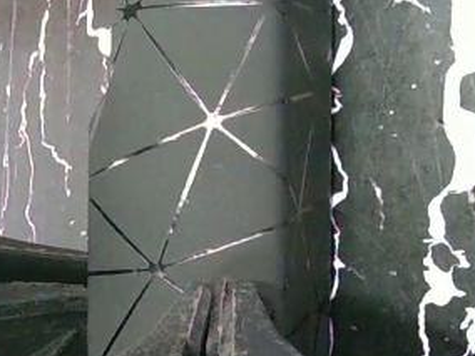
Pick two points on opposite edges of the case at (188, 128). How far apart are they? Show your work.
Real size ≈ 6.3 cm
Endpoints: (91, 128), (330, 130)
Apparent size = √((330 - 91)² + (130 - 128)²) = 239 px
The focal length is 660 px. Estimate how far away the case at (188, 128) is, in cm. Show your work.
Distance = focal length · real size / apparent size = 660 · 6.3 / 239 = 17.4 cm
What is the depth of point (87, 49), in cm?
24.4
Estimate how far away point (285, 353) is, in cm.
9.7
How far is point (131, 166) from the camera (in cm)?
16.8
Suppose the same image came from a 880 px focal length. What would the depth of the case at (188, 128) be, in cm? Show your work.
Distance = focal length · real size / apparent size = 880 · 6.3 / 239 = 23.2 cm
